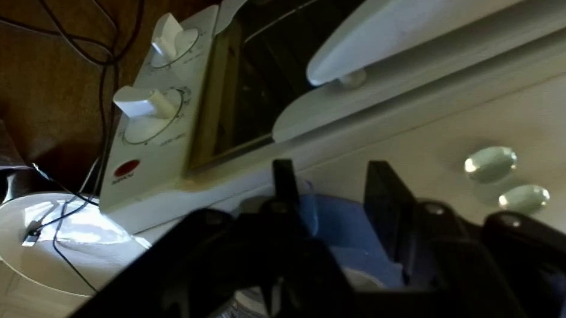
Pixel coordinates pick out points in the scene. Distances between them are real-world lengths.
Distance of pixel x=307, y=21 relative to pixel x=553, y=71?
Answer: approx. 6.2 inches
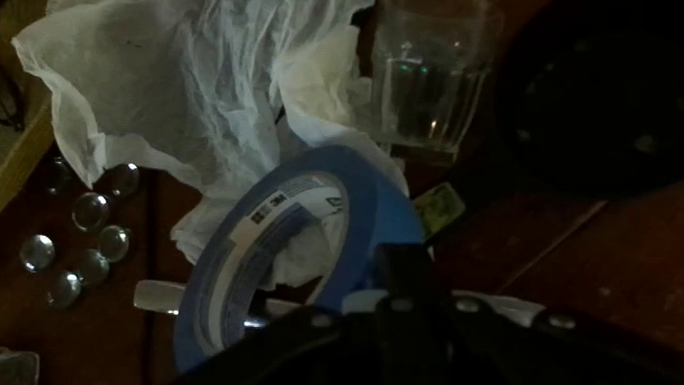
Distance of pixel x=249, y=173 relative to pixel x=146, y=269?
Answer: approx. 3.1 inches
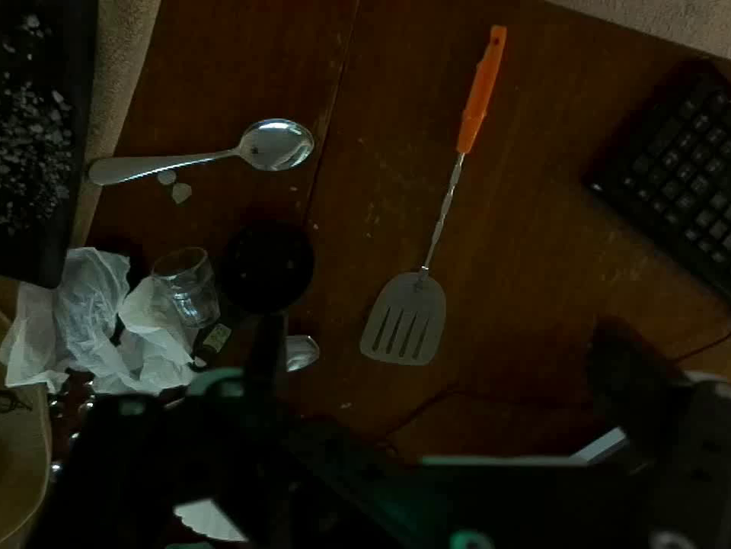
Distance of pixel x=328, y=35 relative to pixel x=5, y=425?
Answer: approx. 18.9 inches
